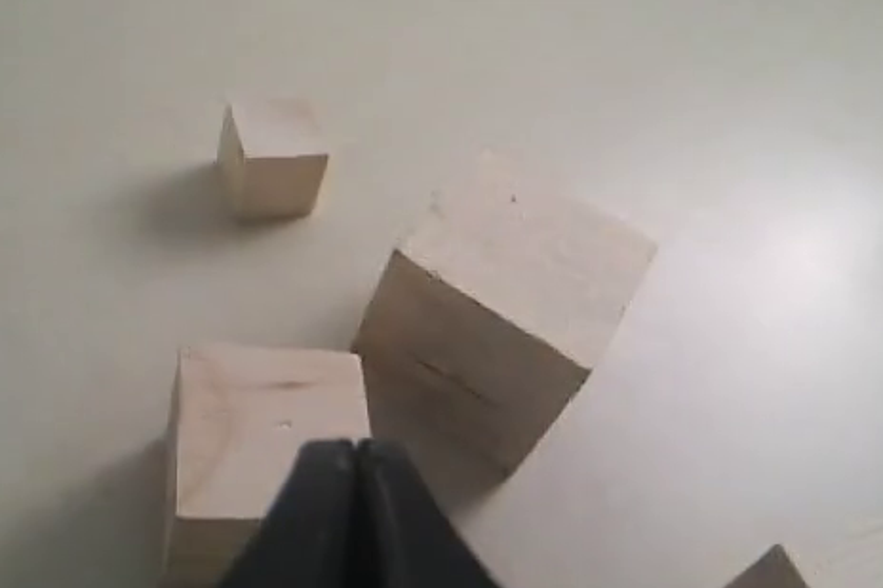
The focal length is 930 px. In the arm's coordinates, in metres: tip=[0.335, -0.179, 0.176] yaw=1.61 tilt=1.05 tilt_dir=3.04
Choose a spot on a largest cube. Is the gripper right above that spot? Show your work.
Largest cube: pixel (495, 311)
Where the gripper would land: below the image
Error right in the image: about 0.082 m
Error up in the image: about 0.138 m
Image right, in the arm's axes = (cos(yaw), sin(yaw)) = (cos(1.61), sin(1.61)) = (-0.039, 0.999)
Image up, in the arm's axes = (-sin(yaw), cos(yaw)) = (-0.999, -0.039)
Move = error right * image right + error up * image up = 0.082 * (-0.039, 0.999) + 0.138 * (-0.999, -0.039) = (-0.141, 0.077) m
Target = tip + move = (0.335, -0.179) + (-0.141, 0.077) = (0.194, -0.102) m
Distance to move = sqrt((-0.141)^2 + 0.077^2) = 0.161 m
Lined up (within 0.02 m)? 0.161 >= 0.02, so no
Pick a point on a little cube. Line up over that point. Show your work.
Little cube: pixel (271, 147)
Where the gripper would land: below the image
Error right in the image: about 0.005 m
Error up in the image: about 0.238 m
Image right, in the arm's axes = (cos(yaw), sin(yaw)) = (cos(1.61), sin(1.61)) = (-0.039, 0.999)
Image up, in the arm's axes = (-sin(yaw), cos(yaw)) = (-0.999, -0.039)
Move = error right * image right + error up * image up = 0.005 * (-0.039, 0.999) + 0.238 * (-0.999, -0.039) = (-0.238, -0.004) m
Target = tip + move = (0.335, -0.179) + (-0.238, -0.004) = (0.097, -0.183) m
Distance to move = sqrt((-0.238)^2 + (-0.004)^2) = 0.238 m
Lined up before moving (within 0.02 m)? 0.238 >= 0.02, so no
